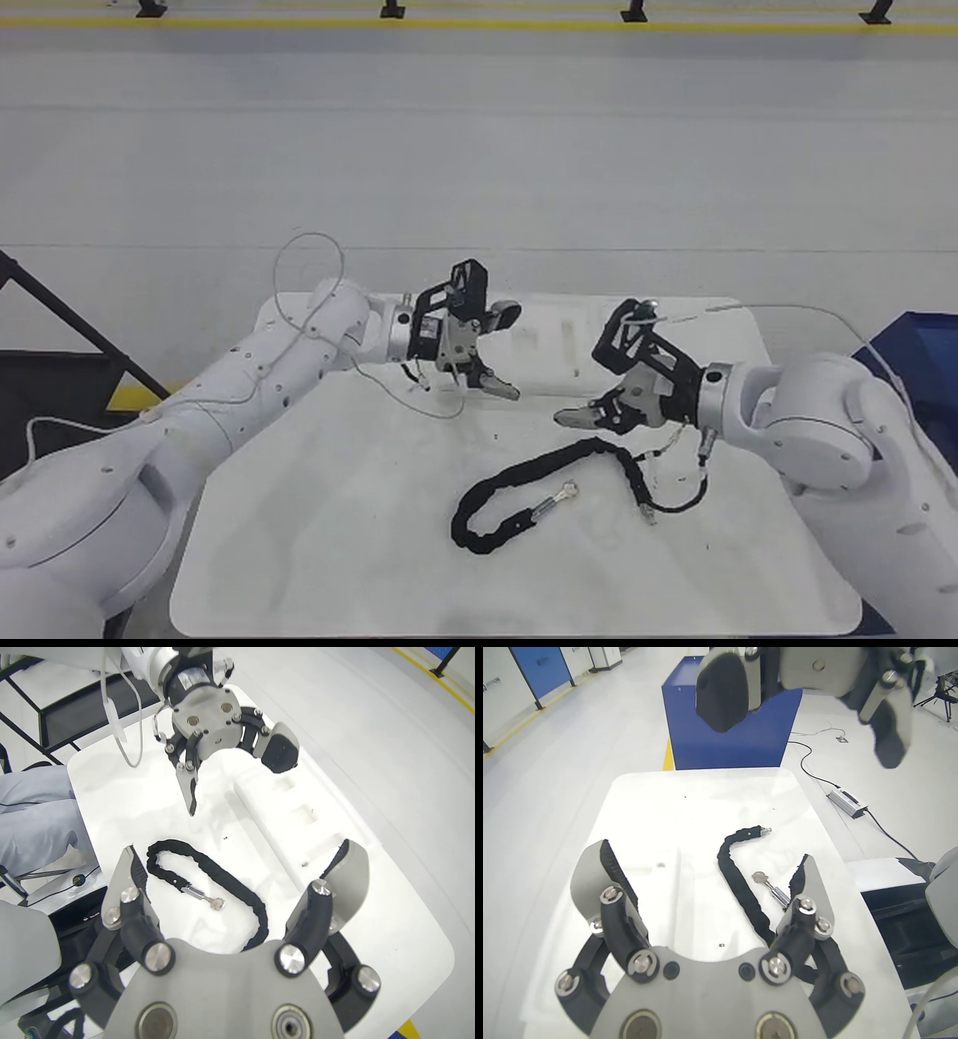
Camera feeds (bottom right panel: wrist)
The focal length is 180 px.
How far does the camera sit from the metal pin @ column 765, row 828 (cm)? 43.1 centimeters
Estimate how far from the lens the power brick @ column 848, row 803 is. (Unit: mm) 1287 millimeters
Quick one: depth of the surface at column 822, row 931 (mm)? 76 millimeters
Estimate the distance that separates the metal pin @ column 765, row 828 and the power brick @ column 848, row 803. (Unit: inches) 49.9 inches
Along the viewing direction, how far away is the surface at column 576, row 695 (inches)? 126.6 inches
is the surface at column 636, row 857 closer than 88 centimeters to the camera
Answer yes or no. yes
